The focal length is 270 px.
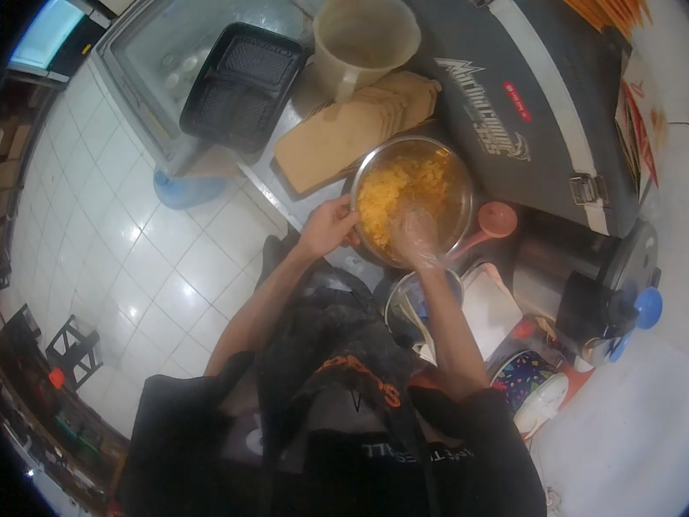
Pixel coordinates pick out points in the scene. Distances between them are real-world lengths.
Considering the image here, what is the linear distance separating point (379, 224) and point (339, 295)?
159 mm

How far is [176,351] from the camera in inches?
52.20

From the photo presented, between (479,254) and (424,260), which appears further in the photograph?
(479,254)

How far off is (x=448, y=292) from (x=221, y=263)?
1224 millimetres

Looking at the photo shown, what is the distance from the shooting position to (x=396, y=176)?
1.614 ft

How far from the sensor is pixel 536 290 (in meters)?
0.513

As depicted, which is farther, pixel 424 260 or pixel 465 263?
pixel 465 263

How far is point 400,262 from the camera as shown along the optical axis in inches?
18.30

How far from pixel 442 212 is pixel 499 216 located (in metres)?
0.165

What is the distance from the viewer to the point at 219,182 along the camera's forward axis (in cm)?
104.4

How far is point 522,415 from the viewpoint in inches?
22.44

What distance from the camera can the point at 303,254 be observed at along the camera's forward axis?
405 millimetres

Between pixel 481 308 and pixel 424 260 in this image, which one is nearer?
pixel 424 260

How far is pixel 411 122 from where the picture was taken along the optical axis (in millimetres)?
388

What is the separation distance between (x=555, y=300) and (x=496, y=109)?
44.9cm

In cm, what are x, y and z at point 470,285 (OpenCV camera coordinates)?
(32.1, 7.2, 62.6)

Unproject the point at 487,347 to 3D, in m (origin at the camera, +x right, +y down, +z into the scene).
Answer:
(0.430, 0.278, 0.694)

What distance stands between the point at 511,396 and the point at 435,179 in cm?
70.4

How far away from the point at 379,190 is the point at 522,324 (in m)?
0.626

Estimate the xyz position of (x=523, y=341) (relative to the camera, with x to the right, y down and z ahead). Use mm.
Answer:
(608, 293, 729)

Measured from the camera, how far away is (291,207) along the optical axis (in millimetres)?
505
